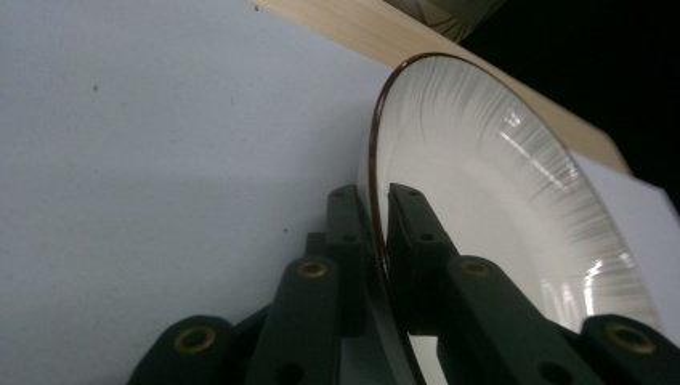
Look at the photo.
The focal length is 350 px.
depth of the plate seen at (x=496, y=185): 185 mm
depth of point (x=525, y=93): 363 mm
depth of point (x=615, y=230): 185 mm
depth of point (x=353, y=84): 152 mm
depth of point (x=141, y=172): 86 mm
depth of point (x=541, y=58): 1217 mm
